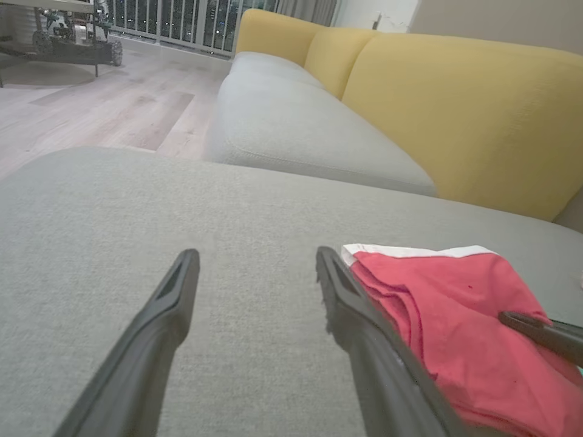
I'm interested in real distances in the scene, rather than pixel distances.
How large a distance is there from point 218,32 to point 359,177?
323.0 centimetres

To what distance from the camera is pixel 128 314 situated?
7.64 inches

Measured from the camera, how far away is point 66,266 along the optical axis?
21.1 centimetres

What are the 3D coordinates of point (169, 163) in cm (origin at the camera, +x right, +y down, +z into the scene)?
(-17.1, -7.7, 39.9)

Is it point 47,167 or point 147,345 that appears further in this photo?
point 47,167

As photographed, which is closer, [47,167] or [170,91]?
[47,167]

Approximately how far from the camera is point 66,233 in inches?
9.41

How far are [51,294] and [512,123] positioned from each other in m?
0.828

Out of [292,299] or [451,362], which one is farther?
[292,299]

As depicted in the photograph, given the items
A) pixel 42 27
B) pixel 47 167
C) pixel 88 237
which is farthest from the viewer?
pixel 42 27

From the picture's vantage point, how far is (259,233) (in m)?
0.301

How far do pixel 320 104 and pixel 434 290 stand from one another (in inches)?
36.11

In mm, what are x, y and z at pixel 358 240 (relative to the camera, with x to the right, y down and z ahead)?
(72, 24, 336)

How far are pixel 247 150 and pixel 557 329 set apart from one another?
0.532 metres

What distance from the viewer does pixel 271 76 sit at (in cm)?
132.1

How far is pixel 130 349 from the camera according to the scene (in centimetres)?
6.0

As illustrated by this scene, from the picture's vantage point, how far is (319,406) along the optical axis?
0.188 m

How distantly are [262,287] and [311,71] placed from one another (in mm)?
2173

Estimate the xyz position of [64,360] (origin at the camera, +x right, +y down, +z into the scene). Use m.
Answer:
(-0.134, 0.085, 0.160)

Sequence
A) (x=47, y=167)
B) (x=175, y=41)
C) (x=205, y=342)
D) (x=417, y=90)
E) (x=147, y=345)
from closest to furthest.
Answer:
(x=147, y=345)
(x=205, y=342)
(x=47, y=167)
(x=417, y=90)
(x=175, y=41)

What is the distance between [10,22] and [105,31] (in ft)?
2.447

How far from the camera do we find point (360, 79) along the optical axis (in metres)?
1.377

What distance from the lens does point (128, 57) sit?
2.558 meters
